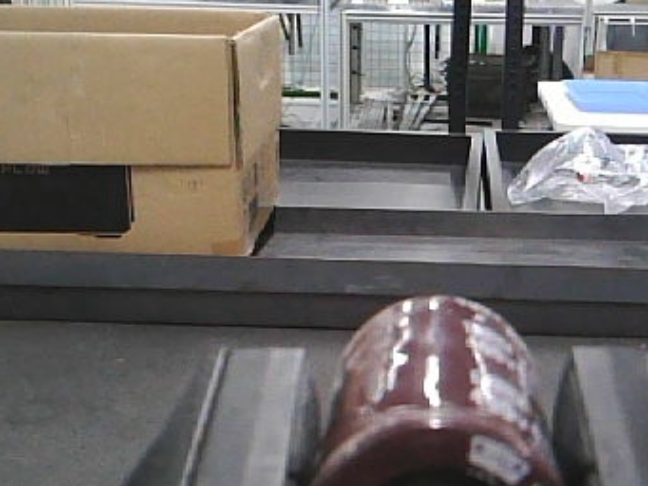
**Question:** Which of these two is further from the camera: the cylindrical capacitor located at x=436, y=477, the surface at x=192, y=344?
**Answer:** The surface at x=192, y=344 is further.

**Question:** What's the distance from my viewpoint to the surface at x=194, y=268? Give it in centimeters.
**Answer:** It's roughly 93.9cm from the lens.

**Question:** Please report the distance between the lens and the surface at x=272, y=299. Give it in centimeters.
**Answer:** 93.9cm or so.

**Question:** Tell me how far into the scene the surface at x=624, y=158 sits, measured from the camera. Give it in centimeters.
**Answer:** Maybe 152.5cm.

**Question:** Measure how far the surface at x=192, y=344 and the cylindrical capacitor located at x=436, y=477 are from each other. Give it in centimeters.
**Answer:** Around 84.7cm.

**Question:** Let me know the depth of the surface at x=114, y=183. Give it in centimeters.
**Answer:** Estimated at 95.6cm.

